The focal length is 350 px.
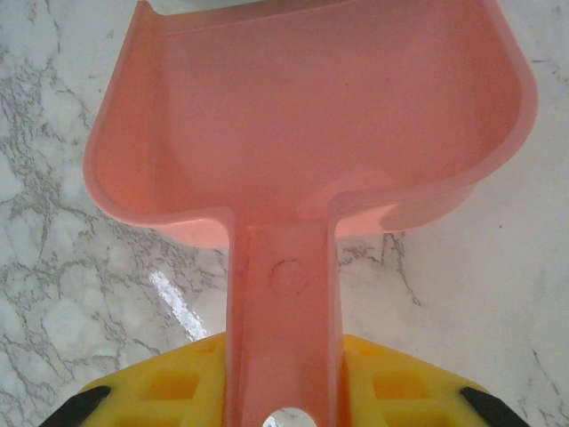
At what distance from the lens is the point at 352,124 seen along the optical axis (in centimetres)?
13.9

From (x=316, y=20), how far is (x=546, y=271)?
13.9 centimetres

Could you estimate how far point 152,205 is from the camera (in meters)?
0.134

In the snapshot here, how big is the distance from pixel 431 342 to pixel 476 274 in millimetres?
31

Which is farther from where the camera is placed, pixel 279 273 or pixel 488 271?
pixel 488 271

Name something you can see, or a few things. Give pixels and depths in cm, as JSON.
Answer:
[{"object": "table", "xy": [72, 294], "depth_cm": 16.4}, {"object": "dustpan", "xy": [311, 116], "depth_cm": 14.3}]

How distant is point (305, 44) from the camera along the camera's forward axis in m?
0.154

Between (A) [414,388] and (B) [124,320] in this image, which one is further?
(B) [124,320]

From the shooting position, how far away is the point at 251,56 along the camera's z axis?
15.6cm

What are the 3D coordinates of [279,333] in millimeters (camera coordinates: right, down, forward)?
(-1, 27, 81)

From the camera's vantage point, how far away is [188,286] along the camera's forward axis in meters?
0.154

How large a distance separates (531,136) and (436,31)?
0.183 feet

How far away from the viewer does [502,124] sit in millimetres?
99

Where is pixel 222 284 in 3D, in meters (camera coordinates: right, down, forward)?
(-0.027, 0.029, 0.151)

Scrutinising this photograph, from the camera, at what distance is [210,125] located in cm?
14.8

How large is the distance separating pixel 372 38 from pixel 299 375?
13.5 centimetres

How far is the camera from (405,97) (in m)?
0.136
